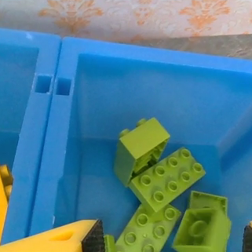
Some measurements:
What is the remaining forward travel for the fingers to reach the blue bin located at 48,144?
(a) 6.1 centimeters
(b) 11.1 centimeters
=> a
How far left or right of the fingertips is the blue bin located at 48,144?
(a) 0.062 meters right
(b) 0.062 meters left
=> b
